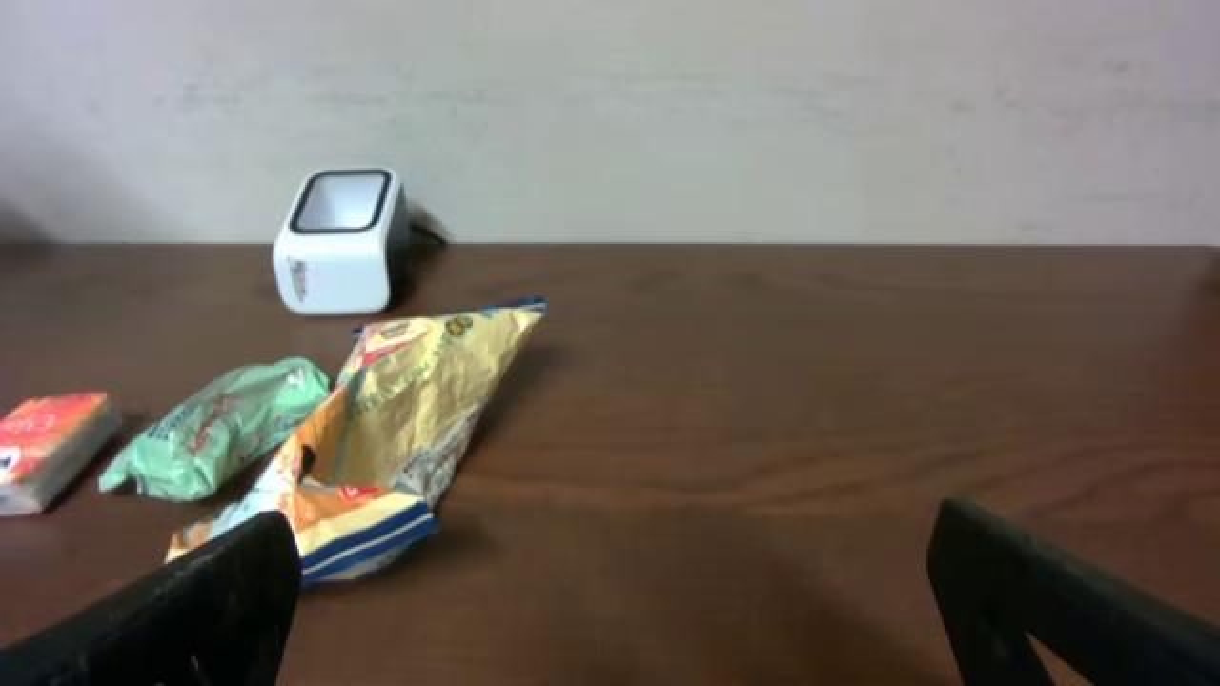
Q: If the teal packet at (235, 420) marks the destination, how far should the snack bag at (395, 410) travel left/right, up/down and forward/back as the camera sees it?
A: Left 90 mm, down 6 mm and forward 5 mm.
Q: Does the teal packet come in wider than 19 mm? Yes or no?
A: Yes.
